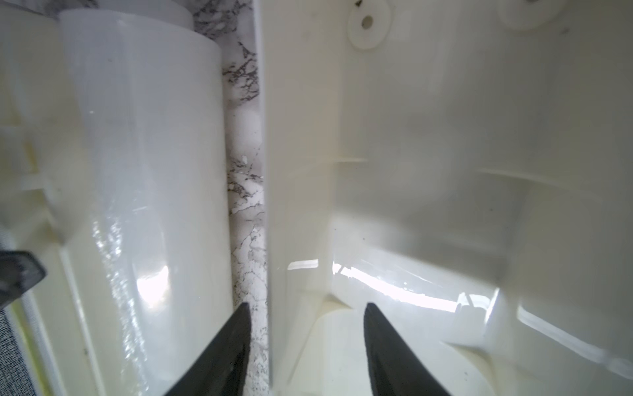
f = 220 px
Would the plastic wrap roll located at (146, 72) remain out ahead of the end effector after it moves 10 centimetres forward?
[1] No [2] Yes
1
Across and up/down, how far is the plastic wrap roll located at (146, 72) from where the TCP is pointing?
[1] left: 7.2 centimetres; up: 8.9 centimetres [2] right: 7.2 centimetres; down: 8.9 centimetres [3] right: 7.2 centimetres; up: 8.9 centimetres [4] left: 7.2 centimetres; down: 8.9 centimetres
1
